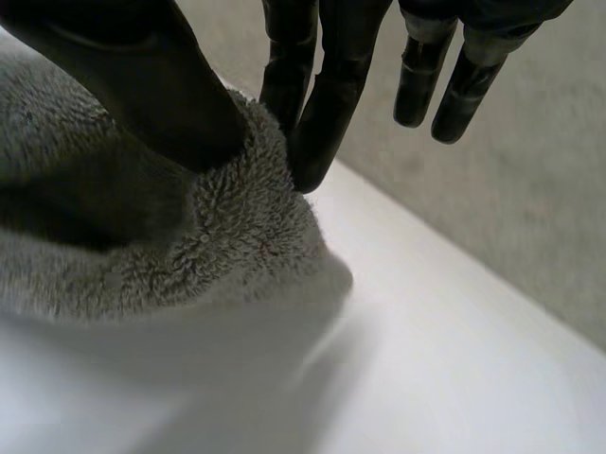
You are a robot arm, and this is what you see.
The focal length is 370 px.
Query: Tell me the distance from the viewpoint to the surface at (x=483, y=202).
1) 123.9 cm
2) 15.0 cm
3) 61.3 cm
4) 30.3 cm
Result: 3
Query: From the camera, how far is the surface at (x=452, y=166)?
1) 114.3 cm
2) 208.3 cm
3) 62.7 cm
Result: 3
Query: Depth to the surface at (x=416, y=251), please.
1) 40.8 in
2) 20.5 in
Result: 2
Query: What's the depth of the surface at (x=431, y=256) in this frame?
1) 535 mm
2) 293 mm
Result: 1
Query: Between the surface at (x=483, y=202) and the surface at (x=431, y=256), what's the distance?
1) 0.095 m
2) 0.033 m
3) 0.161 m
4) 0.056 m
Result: 3
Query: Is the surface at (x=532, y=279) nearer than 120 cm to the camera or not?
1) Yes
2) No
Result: 1
